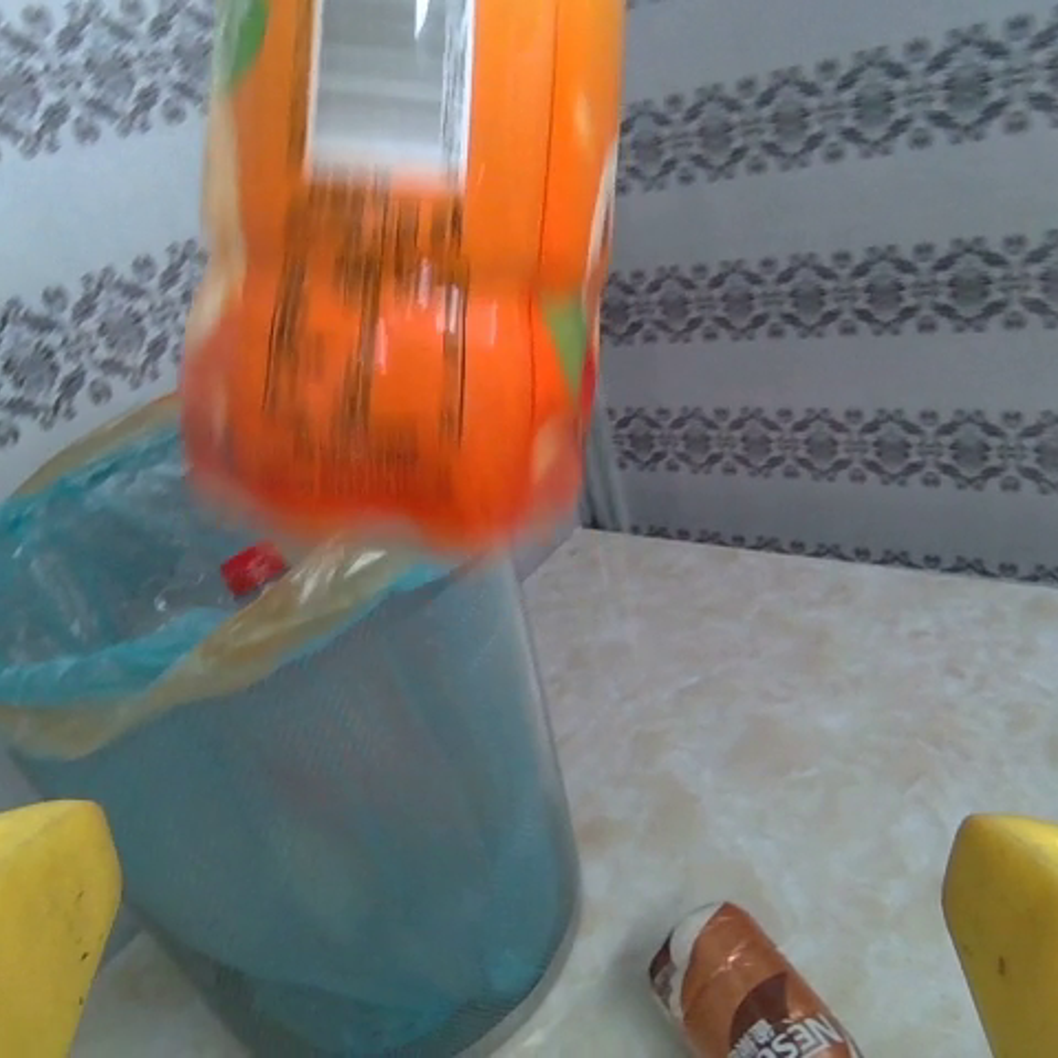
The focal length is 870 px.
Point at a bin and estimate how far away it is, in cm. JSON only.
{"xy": [314, 759], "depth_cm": 32.0}
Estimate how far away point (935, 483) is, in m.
0.71
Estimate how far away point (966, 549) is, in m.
0.73
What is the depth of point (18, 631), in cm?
39.9
